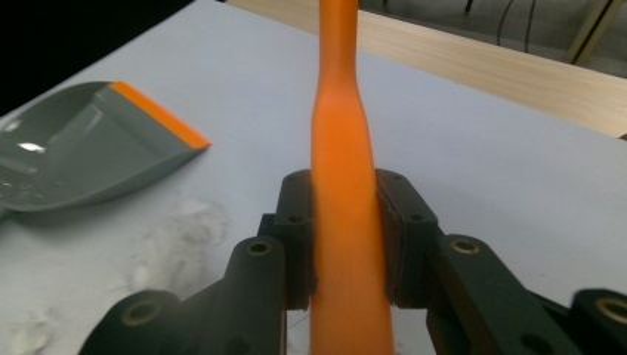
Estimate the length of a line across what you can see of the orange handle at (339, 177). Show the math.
Actual size ≈ 1.9 cm
Opposite edges: (311, 177), (376, 177)
Size in the image = 376 - 311 = 65 px
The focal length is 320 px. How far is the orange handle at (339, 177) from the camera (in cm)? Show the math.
Distance = focal length × actual size / size in the image = 320 × 1.9 / 65 = 9.4 cm
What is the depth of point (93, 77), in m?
0.392
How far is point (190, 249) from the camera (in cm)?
23.3
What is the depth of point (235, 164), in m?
0.275
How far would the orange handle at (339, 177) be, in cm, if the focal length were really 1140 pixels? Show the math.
Distance = focal length × actual size / size in the image = 1140 × 1.9 / 65 = 33.3 cm
